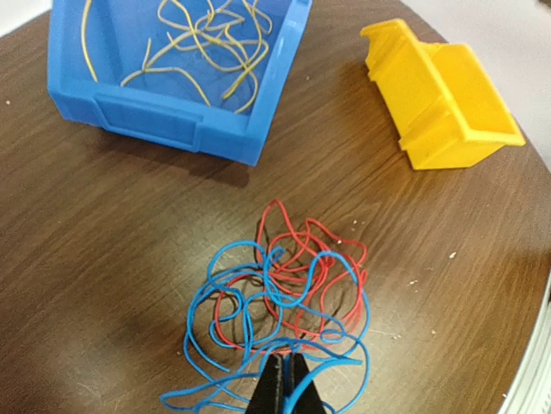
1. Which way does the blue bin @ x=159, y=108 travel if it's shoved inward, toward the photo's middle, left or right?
Right.
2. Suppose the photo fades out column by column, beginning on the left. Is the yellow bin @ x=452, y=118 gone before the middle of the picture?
No.
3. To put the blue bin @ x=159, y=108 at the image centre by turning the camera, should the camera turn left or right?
Left.
